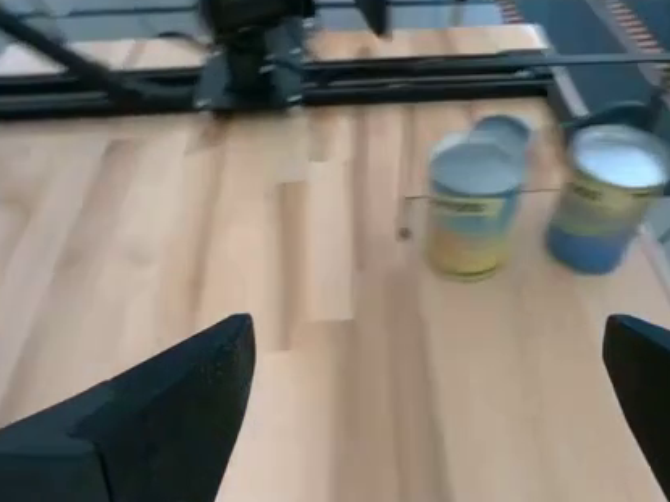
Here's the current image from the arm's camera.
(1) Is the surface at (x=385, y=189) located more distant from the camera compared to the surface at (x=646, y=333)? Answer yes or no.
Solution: yes
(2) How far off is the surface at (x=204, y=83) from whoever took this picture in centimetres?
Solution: 65.5 cm
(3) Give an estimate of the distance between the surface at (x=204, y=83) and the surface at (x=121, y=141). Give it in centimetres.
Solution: 11.8 cm
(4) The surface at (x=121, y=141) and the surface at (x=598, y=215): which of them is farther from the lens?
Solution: the surface at (x=121, y=141)
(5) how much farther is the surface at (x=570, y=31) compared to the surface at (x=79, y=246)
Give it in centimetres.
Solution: 185.9 cm
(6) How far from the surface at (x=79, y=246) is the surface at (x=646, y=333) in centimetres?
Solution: 53.1 cm
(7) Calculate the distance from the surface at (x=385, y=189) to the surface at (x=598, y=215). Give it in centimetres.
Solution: 23.6 cm
